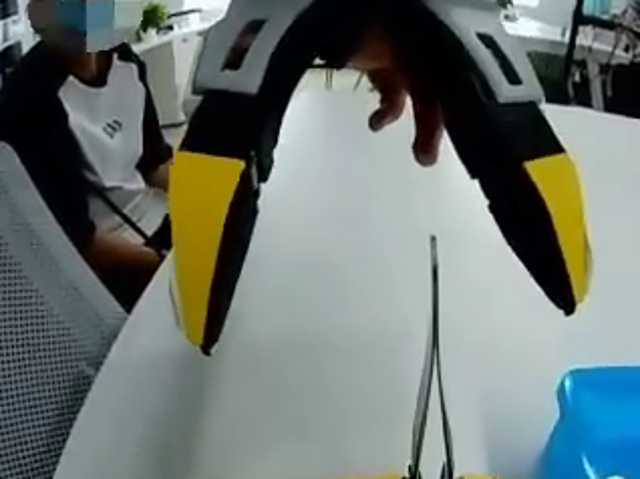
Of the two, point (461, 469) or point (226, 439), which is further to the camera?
point (226, 439)

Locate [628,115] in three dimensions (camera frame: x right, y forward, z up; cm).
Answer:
(160.9, 179.9, 74.1)

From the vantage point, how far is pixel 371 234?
33.3 centimetres

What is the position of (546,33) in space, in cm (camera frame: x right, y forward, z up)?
(118.0, 196.1, 122.1)

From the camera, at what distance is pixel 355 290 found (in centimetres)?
27.8

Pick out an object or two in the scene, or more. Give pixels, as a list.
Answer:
- tweezers (431, 379)

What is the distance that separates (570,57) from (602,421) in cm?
192.0

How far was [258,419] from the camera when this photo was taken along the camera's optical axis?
0.20m

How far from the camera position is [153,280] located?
1.023 feet

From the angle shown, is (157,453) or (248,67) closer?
(248,67)

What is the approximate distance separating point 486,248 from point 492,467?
0.591 feet

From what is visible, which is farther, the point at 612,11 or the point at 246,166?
the point at 612,11

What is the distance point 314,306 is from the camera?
0.27 meters

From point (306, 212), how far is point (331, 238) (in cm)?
4.8

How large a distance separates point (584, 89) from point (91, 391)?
8.044 ft

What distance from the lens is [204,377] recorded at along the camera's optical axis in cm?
23.0

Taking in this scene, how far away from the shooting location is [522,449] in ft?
0.55

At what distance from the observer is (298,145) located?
0.51 meters
